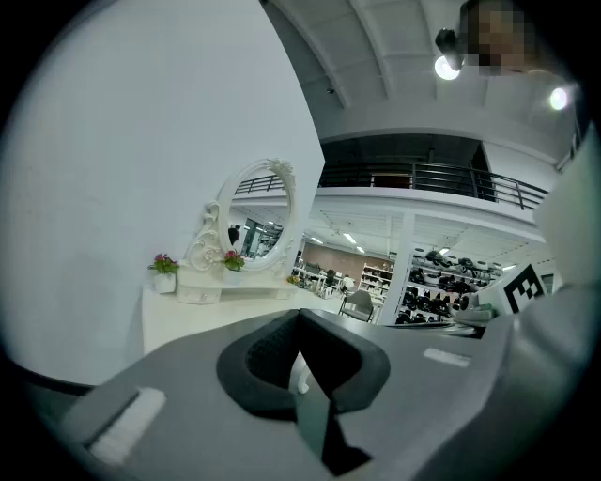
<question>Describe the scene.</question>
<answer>A wide-angle view shows a white vanity with an ornate oval mirror and small potted flowers beside a plain white wall. Behind it is a large indoor space with shelves full of dark items, a chair and an upper level with a dark railing. Part of a grey and black gripper fills the foreground.</answer>
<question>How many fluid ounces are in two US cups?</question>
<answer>Two US cups equal 16 US fluid ounces.</answer>
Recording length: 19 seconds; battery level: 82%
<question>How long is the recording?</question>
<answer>19 seconds</answer>
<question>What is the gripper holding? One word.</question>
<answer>Nothing</answer>
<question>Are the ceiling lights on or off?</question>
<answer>They are on.</answer>
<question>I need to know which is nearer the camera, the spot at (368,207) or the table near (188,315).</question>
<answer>The table near (188,315).</answer>
